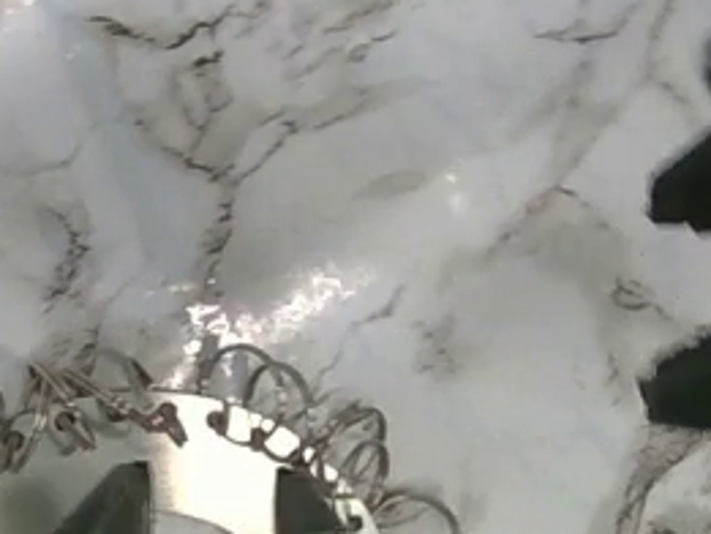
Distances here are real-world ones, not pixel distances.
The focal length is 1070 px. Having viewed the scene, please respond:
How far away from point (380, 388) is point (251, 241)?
4.9 cm

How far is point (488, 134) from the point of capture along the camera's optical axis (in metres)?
0.270

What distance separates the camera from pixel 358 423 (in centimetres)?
25.7

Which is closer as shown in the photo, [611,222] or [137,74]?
[137,74]

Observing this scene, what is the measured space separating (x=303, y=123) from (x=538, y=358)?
89mm

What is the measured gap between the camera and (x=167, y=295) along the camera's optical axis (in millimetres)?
233

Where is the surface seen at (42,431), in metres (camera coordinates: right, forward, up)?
(-0.067, 0.221, -0.035)

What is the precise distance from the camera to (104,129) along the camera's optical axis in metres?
0.225

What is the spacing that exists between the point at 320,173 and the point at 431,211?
0.103ft

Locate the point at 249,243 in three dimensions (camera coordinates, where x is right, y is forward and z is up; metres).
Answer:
(-0.024, 0.242, 0.005)

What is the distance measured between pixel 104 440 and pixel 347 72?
10.0cm

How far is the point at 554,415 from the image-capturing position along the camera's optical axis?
0.285 metres

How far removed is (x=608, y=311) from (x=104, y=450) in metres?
0.140

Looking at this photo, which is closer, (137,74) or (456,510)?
(137,74)

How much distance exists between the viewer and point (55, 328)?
0.727ft

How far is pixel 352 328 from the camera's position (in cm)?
25.5

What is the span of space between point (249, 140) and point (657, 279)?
125 millimetres

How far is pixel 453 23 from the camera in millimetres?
264

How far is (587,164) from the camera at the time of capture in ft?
0.936

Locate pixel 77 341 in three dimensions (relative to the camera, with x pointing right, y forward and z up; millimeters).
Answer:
(-60, 224, -16)
